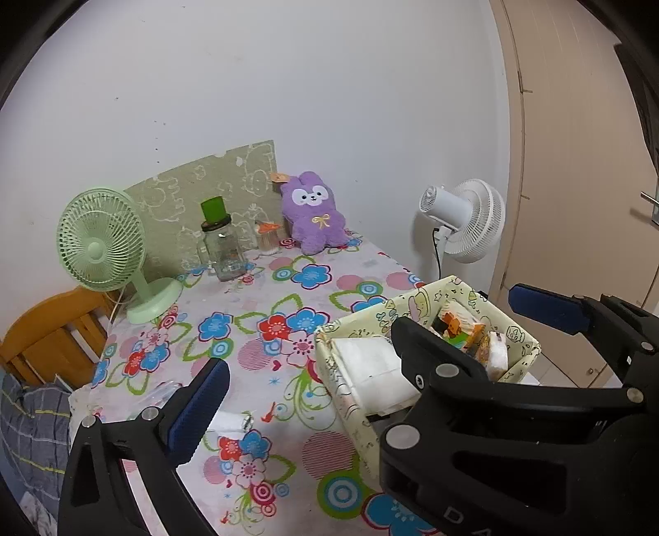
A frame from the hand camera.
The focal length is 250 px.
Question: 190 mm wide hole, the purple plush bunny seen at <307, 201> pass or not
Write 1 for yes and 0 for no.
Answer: 1

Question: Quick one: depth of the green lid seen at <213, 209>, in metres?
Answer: 0.477

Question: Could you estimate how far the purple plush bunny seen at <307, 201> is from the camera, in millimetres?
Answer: 584

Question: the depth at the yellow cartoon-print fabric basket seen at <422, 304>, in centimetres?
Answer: 29.3

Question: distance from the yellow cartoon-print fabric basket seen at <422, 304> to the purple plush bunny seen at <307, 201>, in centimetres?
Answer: 40.5

